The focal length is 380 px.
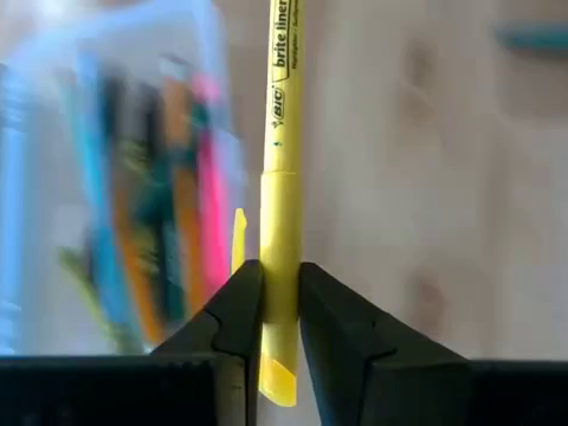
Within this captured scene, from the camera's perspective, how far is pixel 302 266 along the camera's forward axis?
0.337 ft

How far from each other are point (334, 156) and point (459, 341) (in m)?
0.11

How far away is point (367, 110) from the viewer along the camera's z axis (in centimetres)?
21.1

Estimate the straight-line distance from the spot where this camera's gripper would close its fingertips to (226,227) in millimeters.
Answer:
96

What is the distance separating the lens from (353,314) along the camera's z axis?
7.5 centimetres

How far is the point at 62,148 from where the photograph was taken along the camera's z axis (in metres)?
0.24

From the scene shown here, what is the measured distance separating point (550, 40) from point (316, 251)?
15.7 centimetres

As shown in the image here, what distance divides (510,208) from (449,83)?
7.1cm

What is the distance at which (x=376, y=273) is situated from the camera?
18.8 cm

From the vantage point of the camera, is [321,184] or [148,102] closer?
[321,184]

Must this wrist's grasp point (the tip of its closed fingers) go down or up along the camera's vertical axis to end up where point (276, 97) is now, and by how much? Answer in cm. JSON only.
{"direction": "up", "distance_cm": 5.0}

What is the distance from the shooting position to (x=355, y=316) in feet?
0.24

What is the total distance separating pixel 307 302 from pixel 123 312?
0.14m

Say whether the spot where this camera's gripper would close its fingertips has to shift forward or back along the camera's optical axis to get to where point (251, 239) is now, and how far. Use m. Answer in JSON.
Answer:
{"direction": "forward", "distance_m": 0.092}

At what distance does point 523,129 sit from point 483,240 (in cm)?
5.9

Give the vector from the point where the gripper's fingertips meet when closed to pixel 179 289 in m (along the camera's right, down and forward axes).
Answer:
(-0.055, 0.020, 0.086)

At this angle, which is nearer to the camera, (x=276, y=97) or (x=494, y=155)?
(x=276, y=97)

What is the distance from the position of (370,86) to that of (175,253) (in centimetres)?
13.9

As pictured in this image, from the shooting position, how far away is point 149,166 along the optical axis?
0.701 ft

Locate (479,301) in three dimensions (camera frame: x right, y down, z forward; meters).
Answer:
(0.087, 0.039, 0.178)

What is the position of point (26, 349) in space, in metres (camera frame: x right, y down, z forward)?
(-0.148, 0.078, 0.206)

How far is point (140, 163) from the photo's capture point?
0.21 meters

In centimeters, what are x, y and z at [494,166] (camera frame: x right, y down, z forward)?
(10.0, -2.2, 19.2)

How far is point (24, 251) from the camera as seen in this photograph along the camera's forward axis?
0.22 m

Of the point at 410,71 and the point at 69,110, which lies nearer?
the point at 410,71

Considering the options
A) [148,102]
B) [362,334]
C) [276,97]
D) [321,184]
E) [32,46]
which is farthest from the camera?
[32,46]

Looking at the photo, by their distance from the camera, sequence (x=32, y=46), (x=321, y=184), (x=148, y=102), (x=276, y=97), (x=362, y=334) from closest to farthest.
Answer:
(x=362, y=334) → (x=276, y=97) → (x=321, y=184) → (x=148, y=102) → (x=32, y=46)
